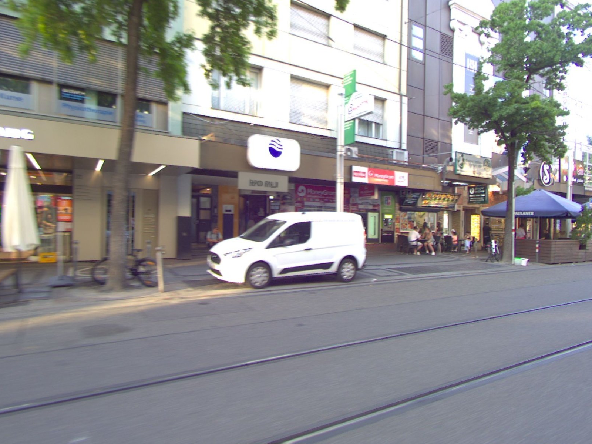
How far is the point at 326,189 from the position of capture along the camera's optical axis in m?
16.4

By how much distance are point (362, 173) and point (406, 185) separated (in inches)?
162

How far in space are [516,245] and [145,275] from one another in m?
16.2

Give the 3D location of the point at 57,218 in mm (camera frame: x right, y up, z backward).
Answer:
(-7374, 99, -10944)

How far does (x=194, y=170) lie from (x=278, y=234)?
207 inches

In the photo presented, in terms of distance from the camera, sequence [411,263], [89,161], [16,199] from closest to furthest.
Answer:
[16,199]
[89,161]
[411,263]

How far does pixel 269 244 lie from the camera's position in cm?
886

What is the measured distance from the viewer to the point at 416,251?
17.4 m

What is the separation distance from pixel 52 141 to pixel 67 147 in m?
0.34

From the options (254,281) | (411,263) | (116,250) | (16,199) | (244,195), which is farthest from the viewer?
(244,195)

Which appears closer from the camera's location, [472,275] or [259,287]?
[259,287]

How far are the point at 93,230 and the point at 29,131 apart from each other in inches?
146

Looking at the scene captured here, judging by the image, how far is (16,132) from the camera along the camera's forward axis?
8209mm

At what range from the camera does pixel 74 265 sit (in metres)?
10.1

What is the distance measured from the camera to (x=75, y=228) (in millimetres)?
10981

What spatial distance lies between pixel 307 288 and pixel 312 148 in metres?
6.38

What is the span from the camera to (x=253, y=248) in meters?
8.64

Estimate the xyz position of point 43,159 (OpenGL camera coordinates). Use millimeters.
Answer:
(-7995, 1891, -11178)

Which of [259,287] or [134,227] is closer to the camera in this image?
[259,287]

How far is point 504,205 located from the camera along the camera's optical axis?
16473mm

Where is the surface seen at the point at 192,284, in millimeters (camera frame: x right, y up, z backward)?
(-2404, -1403, -8383)

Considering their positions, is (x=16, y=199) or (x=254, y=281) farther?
(x=254, y=281)

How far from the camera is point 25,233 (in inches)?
274
